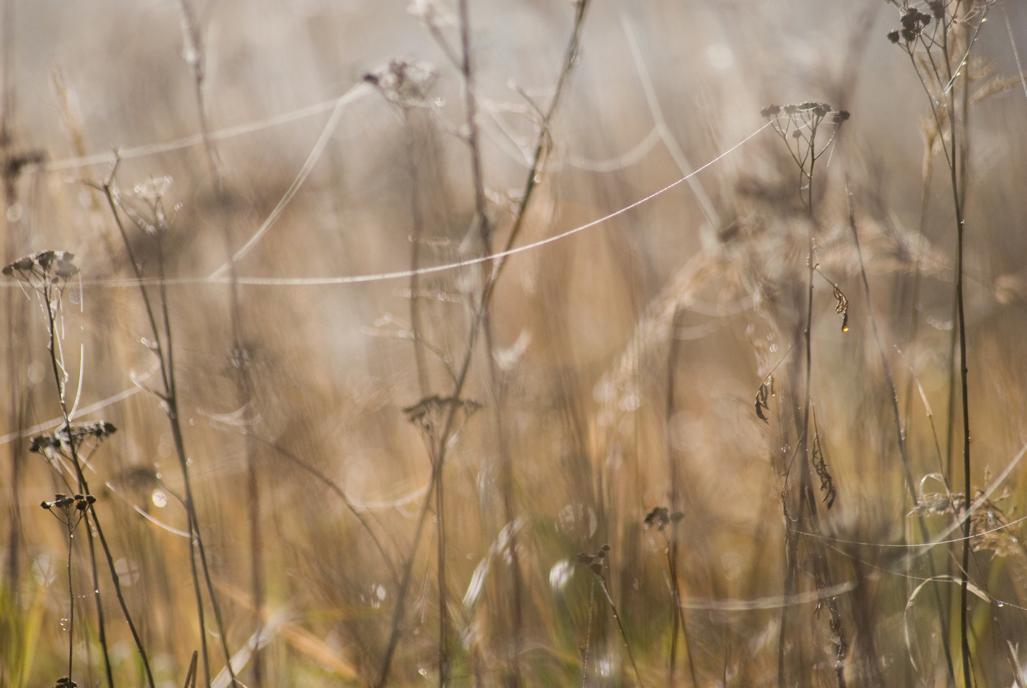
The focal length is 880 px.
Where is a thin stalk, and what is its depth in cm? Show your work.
Pixel: (71, 603)
Opposite edges: (69, 515), (69, 677)
Size in the image = 677 - 515 = 162 px
Real size ≈ 8.4 cm
Distance from the camera = focal length · real size / size in the image = 880 · 8.4 / 162 = 45.6 cm
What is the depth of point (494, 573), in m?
0.63
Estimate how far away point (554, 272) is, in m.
0.87
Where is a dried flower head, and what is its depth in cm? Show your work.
Pixel: (403, 81)
Opposite edges: (363, 79), (433, 82)
Size in the image = √((433 - 363)² + (82 - 79)²) = 70 px
Real size ≈ 5.1 cm
Distance from the camera = focal length · real size / size in the image = 880 · 5.1 / 70 = 64.1 cm
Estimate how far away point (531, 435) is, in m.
0.83
